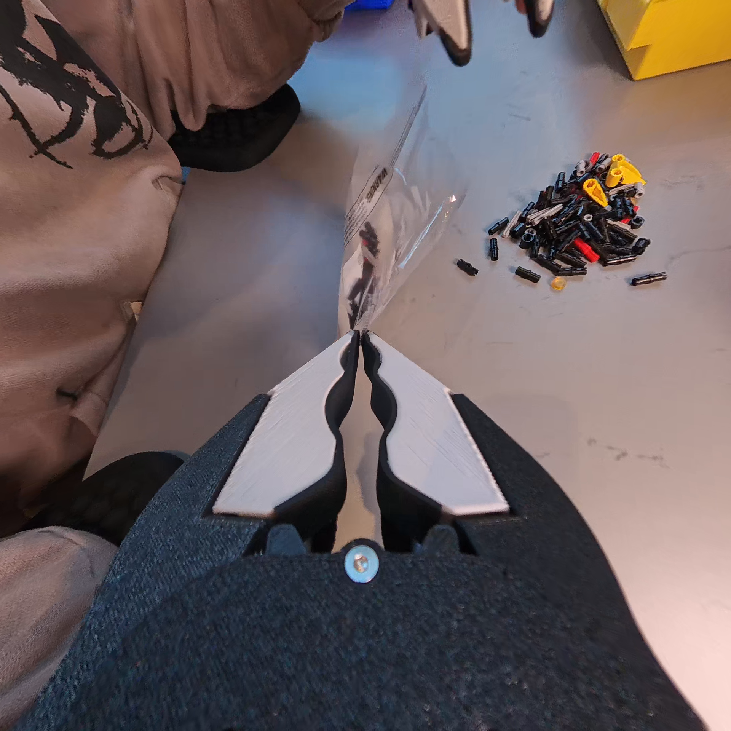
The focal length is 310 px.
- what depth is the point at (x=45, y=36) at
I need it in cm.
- 23.2 cm.
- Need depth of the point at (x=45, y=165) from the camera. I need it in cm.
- 22.1 cm.
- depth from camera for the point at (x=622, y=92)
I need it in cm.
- 24.4 cm.
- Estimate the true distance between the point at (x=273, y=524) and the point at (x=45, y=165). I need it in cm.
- 31.8 cm.
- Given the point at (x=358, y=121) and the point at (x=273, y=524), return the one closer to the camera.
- The point at (x=273, y=524).
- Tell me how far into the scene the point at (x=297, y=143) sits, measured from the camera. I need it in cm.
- 31.5 cm.
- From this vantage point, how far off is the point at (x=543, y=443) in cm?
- 17.0 cm.
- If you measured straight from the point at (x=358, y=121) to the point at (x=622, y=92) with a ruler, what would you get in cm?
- 22.2 cm.
